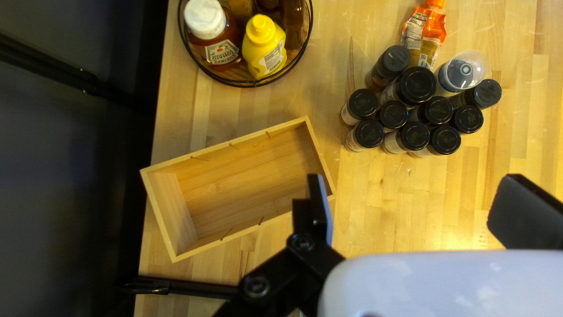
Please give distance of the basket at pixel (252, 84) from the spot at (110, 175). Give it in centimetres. 40.1 cm.
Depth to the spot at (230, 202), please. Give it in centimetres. 57.1 cm.
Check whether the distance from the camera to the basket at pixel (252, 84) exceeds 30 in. No.
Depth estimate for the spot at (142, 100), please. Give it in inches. 31.9 in.
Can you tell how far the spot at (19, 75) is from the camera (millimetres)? 477 mm.
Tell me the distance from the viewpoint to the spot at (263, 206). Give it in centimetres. 56.9 cm.
